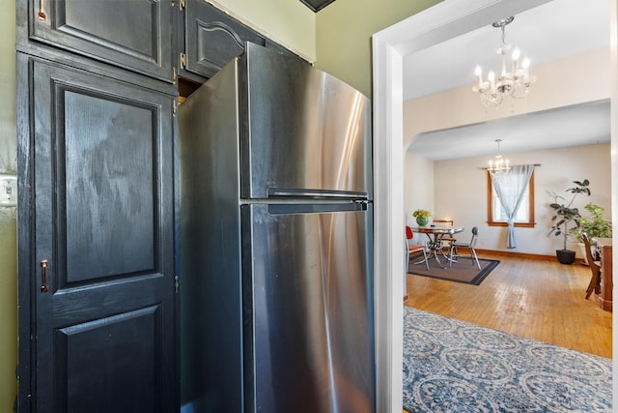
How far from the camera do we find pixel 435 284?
4.36m

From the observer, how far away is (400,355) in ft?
4.66

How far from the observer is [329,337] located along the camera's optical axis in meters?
1.06

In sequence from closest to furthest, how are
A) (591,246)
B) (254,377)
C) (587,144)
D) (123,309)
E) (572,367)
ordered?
(254,377) < (123,309) < (572,367) < (591,246) < (587,144)

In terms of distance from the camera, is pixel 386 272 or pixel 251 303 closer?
pixel 251 303

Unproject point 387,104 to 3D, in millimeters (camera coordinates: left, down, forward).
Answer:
(-406, -523, 1370)

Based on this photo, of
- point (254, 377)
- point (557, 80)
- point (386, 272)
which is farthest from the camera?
point (557, 80)

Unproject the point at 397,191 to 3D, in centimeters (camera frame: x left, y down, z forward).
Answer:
(-47, -8, 141)

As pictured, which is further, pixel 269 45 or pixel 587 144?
pixel 587 144

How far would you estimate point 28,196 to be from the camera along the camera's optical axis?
2.77 feet

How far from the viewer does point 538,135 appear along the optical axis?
4.98 metres

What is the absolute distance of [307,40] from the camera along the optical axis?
179 centimetres

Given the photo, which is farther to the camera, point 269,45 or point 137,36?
point 269,45

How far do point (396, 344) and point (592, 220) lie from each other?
23.1 ft

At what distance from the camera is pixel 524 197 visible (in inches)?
261

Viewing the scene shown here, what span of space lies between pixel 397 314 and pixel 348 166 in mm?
824

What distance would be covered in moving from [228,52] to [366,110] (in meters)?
0.76

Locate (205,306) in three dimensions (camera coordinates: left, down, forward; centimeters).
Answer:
(41, 40, 106)

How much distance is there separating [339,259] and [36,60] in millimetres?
1240

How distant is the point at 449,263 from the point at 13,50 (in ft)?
21.6

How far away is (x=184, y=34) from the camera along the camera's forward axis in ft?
3.85

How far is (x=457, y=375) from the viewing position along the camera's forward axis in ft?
6.66

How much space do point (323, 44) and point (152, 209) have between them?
1.48 metres
